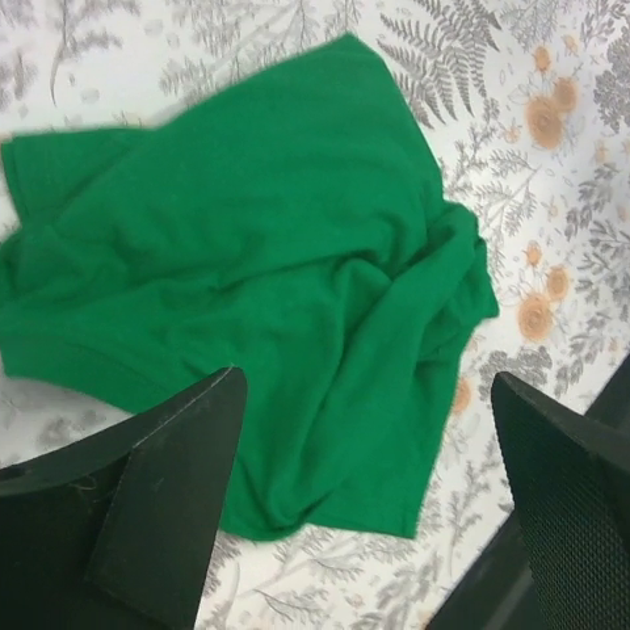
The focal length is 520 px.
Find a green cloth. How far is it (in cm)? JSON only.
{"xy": [272, 235], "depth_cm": 26.7}
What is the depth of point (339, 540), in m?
0.345
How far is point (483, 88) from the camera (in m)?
0.413
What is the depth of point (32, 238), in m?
0.237
